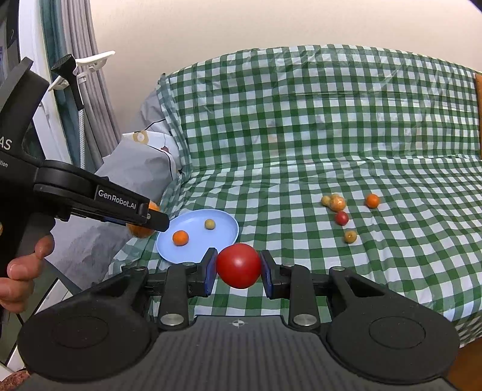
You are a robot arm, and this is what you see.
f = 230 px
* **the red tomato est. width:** 2.5cm
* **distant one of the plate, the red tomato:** the plate
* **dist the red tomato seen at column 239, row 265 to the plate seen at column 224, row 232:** 41.0cm
